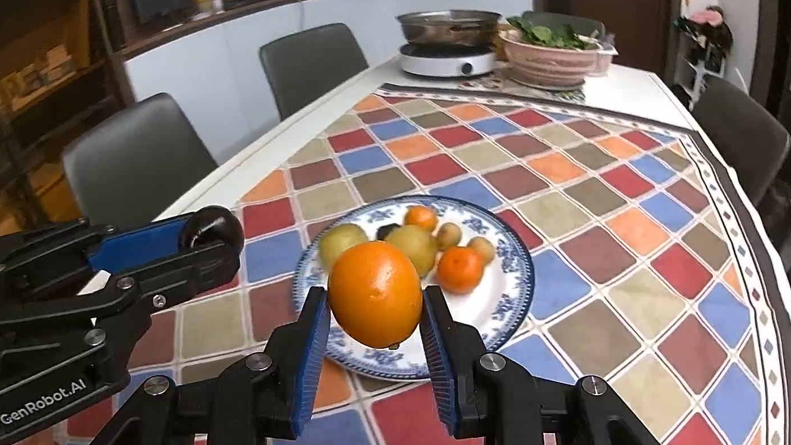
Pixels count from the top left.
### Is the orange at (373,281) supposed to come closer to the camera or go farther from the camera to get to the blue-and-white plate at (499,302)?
Farther.

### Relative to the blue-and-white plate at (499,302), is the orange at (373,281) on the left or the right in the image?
Left.

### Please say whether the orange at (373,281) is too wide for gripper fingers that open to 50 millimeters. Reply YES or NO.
NO.

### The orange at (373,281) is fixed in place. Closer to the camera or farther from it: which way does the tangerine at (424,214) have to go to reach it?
Closer.

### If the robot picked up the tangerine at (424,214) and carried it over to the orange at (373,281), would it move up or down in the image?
Down.

